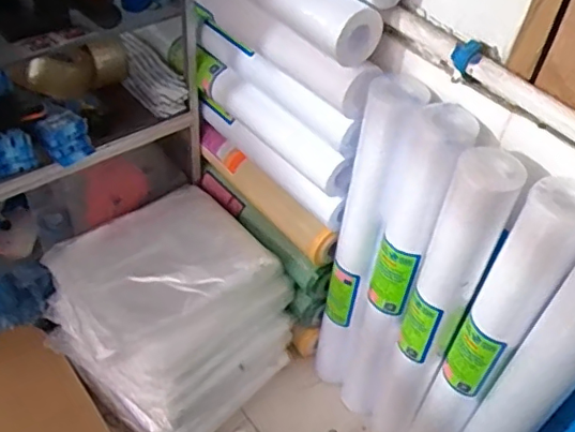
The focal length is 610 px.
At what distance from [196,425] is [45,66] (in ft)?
1.710

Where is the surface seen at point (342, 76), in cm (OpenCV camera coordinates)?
(5.6, -14.2, 62.5)

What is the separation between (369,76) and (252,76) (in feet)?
0.708

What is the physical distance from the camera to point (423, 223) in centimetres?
64.1

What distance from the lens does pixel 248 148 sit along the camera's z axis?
34.75 inches

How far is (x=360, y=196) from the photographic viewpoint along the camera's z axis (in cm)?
70.5

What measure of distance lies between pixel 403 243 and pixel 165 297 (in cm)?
32.3

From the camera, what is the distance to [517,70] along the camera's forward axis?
54.7 centimetres

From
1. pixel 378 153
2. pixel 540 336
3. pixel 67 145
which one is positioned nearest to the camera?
pixel 540 336

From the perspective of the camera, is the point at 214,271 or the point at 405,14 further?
the point at 214,271

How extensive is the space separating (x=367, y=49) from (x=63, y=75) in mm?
460

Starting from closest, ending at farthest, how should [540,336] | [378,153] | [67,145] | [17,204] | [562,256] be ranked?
[562,256]
[540,336]
[378,153]
[67,145]
[17,204]

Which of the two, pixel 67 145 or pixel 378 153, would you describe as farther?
pixel 67 145

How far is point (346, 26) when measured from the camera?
1.928 feet

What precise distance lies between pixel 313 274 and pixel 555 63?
1.412 feet

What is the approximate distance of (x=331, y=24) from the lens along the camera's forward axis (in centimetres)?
59.4

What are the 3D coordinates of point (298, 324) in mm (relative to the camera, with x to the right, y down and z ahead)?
(16, 163, 919)

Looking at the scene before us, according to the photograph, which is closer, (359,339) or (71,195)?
(359,339)

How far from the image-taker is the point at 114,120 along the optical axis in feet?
2.887

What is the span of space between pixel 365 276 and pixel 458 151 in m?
0.253

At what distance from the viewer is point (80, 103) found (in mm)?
852

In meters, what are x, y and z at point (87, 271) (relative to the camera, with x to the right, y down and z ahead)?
(-0.275, 0.077, 0.840)

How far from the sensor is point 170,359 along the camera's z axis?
75.8 centimetres
